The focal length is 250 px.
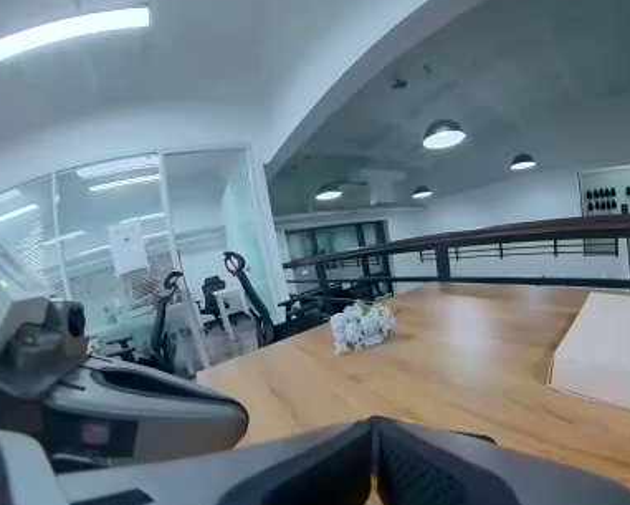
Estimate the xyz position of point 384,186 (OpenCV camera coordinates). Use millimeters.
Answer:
(1442, -1460, 5238)

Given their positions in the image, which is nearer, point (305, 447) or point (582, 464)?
point (305, 447)

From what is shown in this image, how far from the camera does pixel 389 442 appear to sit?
75 millimetres

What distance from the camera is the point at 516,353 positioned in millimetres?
322

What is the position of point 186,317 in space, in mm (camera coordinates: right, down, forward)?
(-1341, 611, 2465)

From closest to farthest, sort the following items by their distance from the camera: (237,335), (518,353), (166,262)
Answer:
(518,353), (166,262), (237,335)

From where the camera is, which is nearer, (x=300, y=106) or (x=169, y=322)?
(x=300, y=106)

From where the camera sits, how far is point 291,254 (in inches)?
221.83

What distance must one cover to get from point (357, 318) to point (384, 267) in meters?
6.104

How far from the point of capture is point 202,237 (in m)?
4.280

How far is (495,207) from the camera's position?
183.13 inches

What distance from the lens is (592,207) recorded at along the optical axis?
3.106 meters

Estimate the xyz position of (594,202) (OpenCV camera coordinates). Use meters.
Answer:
(5.357, -1.318, 3.073)

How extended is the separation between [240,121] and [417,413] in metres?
3.045

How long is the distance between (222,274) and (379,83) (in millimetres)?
3823

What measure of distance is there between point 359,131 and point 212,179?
2482 millimetres

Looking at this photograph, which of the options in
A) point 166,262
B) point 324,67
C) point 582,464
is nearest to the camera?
point 582,464

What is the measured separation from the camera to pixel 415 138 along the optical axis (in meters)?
4.364

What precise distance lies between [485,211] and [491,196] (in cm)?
37.1

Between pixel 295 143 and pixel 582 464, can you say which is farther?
pixel 295 143

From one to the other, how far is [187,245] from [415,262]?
5.127 m

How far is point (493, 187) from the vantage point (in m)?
4.659

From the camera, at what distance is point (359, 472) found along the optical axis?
7.4 centimetres
